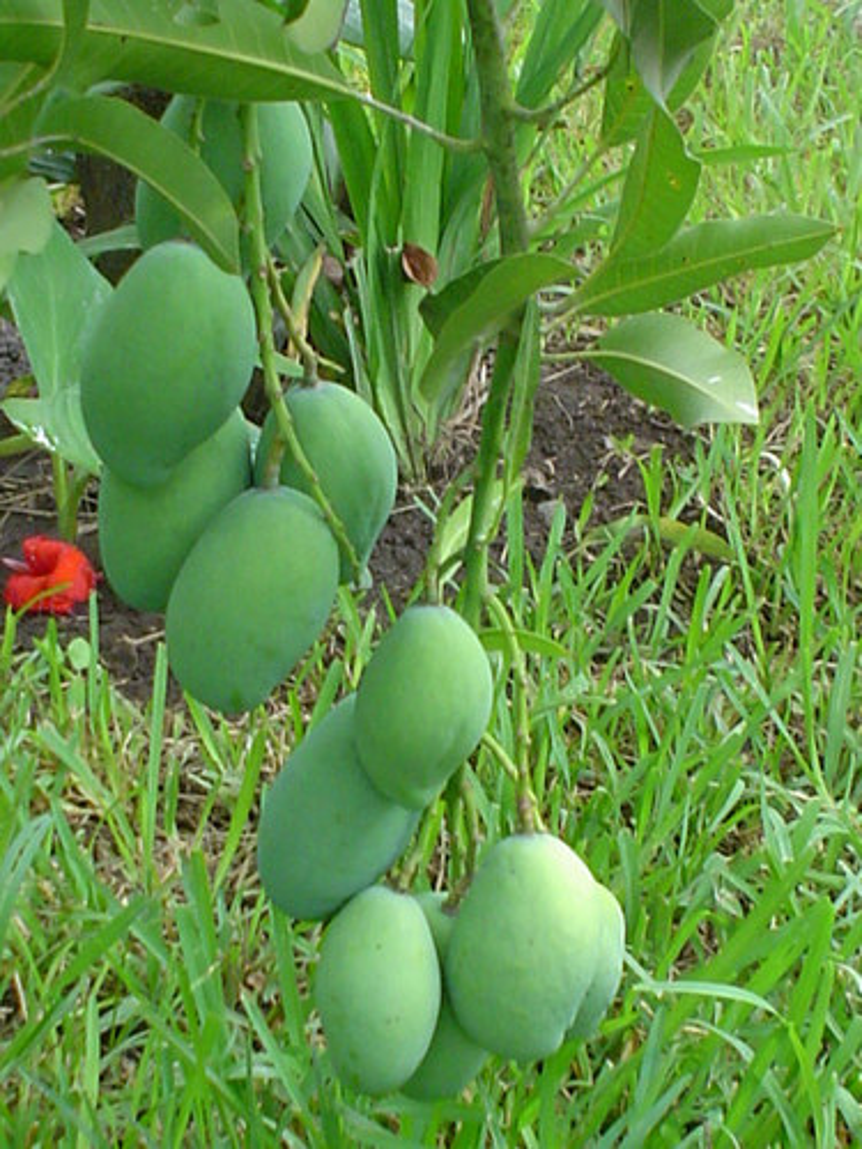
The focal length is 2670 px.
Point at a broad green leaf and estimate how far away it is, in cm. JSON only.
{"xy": [699, 263], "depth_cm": 129.1}
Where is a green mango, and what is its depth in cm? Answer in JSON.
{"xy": [166, 361], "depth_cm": 121.6}
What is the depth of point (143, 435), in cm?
122.0
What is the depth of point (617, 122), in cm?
140.7
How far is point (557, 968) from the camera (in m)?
1.254
